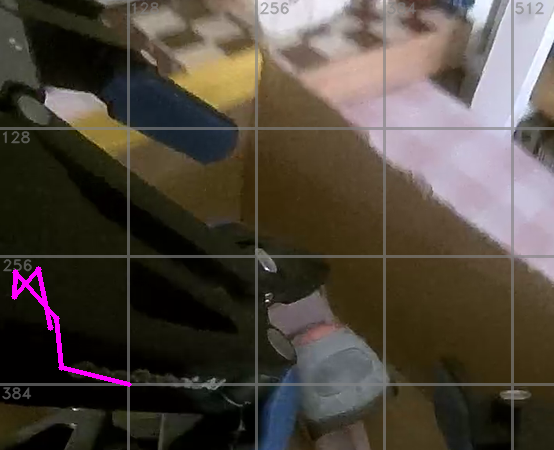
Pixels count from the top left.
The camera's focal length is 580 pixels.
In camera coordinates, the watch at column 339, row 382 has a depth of 231 millimeters.
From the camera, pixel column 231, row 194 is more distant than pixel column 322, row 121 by 73 millimeters.
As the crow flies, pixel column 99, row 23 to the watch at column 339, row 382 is 162 millimeters.
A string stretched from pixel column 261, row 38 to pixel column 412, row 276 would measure 236 millimeters.
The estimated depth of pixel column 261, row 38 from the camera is 405 millimeters.
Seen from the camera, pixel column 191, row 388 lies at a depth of 87 millimeters.
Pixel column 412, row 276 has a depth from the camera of 241 millimeters.
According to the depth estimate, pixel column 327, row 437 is 243 millimeters from the camera.
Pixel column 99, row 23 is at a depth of 151 millimeters.
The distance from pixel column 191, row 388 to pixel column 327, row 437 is 174 millimeters.
